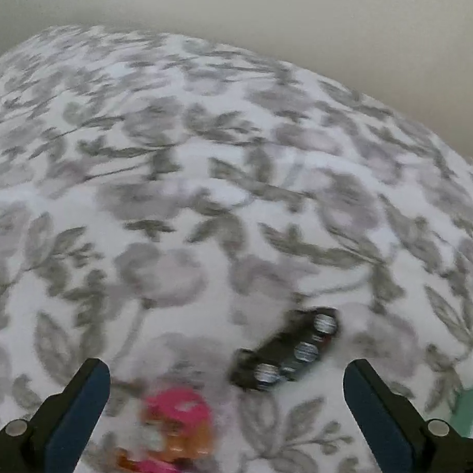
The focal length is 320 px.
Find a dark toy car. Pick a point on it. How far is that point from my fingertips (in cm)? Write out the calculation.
Where the fingertips would meet: pixel (224, 359), depth ~ 13.1 cm
Dark toy car: pixel (284, 355), depth ~ 17.1 cm
Forward = object depth - fingertip depth = 17.1 - 13.1 = 4.0 cm
Right of the fingertips ~ 3.4 cm
Down from the fingertips ~ 1.0 cm
Total distance = sqrt(forward**2 + right**2 + down**2) = sqrt(4.0**2 + 3.4**2 + 1.0**2) = 5.3 cm
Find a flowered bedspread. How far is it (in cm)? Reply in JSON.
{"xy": [135, 199], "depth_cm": 24.5}
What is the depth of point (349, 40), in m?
0.299
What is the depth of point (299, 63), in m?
0.363
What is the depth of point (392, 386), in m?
0.188
